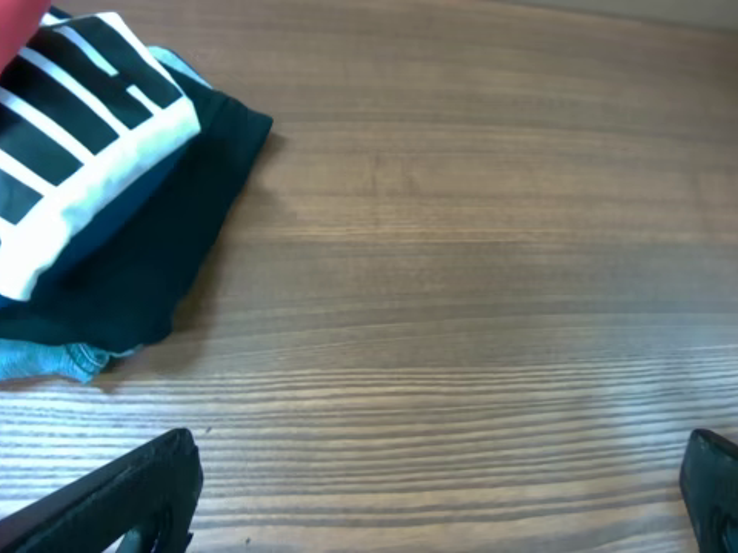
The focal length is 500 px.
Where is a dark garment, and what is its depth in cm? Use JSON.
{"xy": [103, 307], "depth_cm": 31.6}
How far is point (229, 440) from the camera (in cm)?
35.1
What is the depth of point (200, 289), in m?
0.398
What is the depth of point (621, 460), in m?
0.406
